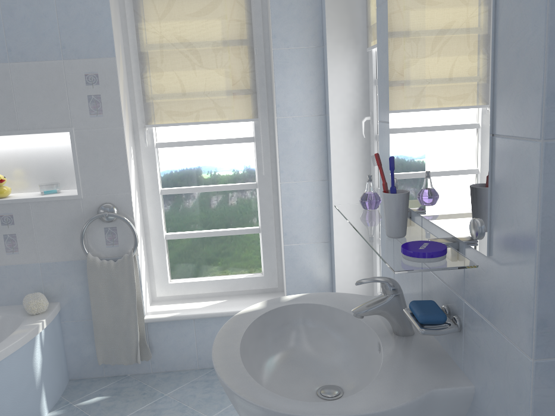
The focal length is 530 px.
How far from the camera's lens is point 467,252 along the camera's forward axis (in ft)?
3.33

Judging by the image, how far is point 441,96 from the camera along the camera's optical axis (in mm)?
1085

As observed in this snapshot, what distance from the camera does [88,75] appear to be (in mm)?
2563

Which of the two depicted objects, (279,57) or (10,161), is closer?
(279,57)

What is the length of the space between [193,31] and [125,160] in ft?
2.47

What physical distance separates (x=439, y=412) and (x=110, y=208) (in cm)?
203

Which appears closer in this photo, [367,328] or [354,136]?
[367,328]

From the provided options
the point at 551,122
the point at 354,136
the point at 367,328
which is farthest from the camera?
the point at 354,136

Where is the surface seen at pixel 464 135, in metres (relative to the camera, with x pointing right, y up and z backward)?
(0.35, 0.13, -0.98)

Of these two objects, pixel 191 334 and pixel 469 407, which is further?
pixel 191 334

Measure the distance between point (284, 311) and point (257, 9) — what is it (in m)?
1.81

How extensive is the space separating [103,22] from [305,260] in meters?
1.55

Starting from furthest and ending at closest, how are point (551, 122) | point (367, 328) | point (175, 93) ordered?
point (175, 93)
point (367, 328)
point (551, 122)

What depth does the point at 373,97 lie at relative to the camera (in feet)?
8.08

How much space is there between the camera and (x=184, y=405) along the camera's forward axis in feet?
8.37

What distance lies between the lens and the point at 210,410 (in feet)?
8.18

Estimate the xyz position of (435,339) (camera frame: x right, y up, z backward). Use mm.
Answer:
(369, -308, -1229)

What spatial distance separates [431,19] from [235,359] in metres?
0.86

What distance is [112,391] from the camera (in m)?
2.71

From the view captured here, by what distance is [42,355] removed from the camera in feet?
8.27

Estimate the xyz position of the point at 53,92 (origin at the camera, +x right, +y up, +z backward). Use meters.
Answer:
(-1.09, 0.56, -2.57)

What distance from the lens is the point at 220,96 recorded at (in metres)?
2.79

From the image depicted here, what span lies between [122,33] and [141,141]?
1.83ft
